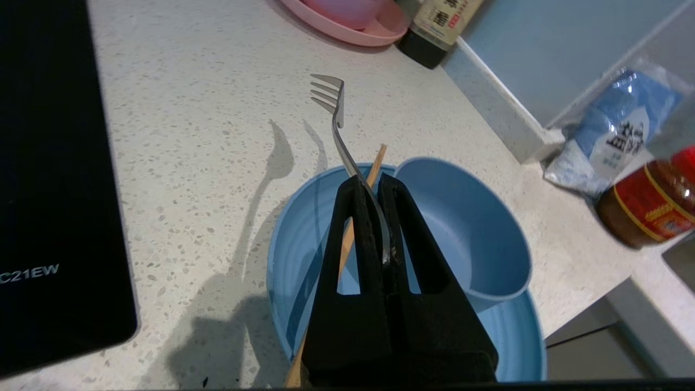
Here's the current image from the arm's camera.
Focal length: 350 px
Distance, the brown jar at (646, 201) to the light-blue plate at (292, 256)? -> 40.1 centimetres
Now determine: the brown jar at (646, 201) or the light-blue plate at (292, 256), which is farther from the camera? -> the brown jar
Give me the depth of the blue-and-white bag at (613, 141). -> 39.6 centimetres
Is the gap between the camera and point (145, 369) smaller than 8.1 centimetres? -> nope
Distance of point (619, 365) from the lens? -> 43.3 centimetres
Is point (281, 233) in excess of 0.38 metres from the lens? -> nope
